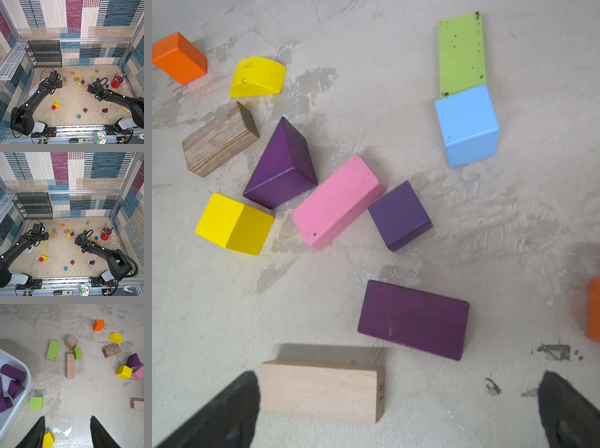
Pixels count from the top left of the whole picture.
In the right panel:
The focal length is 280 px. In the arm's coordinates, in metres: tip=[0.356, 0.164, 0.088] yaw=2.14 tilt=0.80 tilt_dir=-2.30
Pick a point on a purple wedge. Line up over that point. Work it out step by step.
Purple wedge: at (282, 165)
Going straight down, the gripper lands at: (435, 366)
Gap right in the picture ≈ -0.094 m
Gap up in the picture ≈ 0.116 m
Picture right, in the arm's axes = (cos(yaw), sin(yaw)) = (cos(2.14), sin(2.14)) = (-0.539, 0.842)
Picture up, in the arm's axes = (-sin(yaw), cos(yaw)) = (-0.842, -0.539)
Move = gap right × picture right + gap up × picture up = -0.094 × (-0.539, 0.842) + 0.116 × (-0.842, -0.539) = (-0.047, -0.142) m
Target = tip + move = (0.356, 0.164) + (-0.047, -0.142) = (0.309, 0.022) m
Distance to move = √((-0.047)² + (-0.142)²) = 0.150 m
Lined up before moving (within 0.02 m)? 0.150 ≥ 0.02, so no
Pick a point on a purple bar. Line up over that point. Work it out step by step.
Purple bar: at (413, 319)
Going straight down, the gripper lands at: (435, 366)
Gap right in the picture ≈ -0.010 m
Gap up in the picture ≈ 0.024 m
Picture right, in the arm's axes = (cos(yaw), sin(yaw)) = (cos(2.14), sin(2.14)) = (-0.539, 0.842)
Picture up, in the arm's axes = (-sin(yaw), cos(yaw)) = (-0.842, -0.539)
Move = gap right × picture right + gap up × picture up = -0.010 × (-0.539, 0.842) + 0.024 × (-0.842, -0.539) = (-0.015, -0.021) m
Target = tip + move = (0.356, 0.164) + (-0.015, -0.021) = (0.341, 0.143) m
Distance to move = √((-0.015)² + (-0.021)²) = 0.026 m
Lined up before moving (within 0.02 m)? 0.026 ≥ 0.02, so no
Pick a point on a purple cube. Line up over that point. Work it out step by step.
Purple cube: at (399, 215)
Going straight down, the gripper lands at: (435, 366)
Gap right in the picture ≈ -0.018 m
Gap up in the picture ≈ 0.081 m
Picture right, in the arm's axes = (cos(yaw), sin(yaw)) = (cos(2.14), sin(2.14)) = (-0.539, 0.842)
Picture up, in the arm's axes = (-sin(yaw), cos(yaw)) = (-0.842, -0.539)
Move = gap right × picture right + gap up × picture up = -0.018 × (-0.539, 0.842) + 0.081 × (-0.842, -0.539) = (-0.058, -0.059) m
Target = tip + move = (0.356, 0.164) + (-0.058, -0.059) = (0.298, 0.105) m
Distance to move = √((-0.058)² + (-0.059)²) = 0.083 m
Lined up before moving (within 0.02 m)? 0.083 ≥ 0.02, so no
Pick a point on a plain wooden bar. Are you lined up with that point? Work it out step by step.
Plain wooden bar: at (321, 391)
Going straight down, the gripper lands at: (435, 366)
Gap right in the picture ≈ -0.064 m
Gap up in the picture ≈ -0.013 m
Picture right, in the arm's axes = (cos(yaw), sin(yaw)) = (cos(2.14), sin(2.14)) = (-0.539, 0.842)
Picture up, in the arm's axes = (-sin(yaw), cos(yaw)) = (-0.842, -0.539)
Move = gap right × picture right + gap up × picture up = -0.064 × (-0.539, 0.842) + (-0.013) × (-0.842, -0.539) = (0.045, -0.047) m
Target = tip + move = (0.356, 0.164) + (0.045, -0.047) = (0.401, 0.117) m
Distance to move = √(0.045² + (-0.047)²) = 0.065 m
Lined up (within 0.02 m)? 0.065 ≥ 0.02, so no
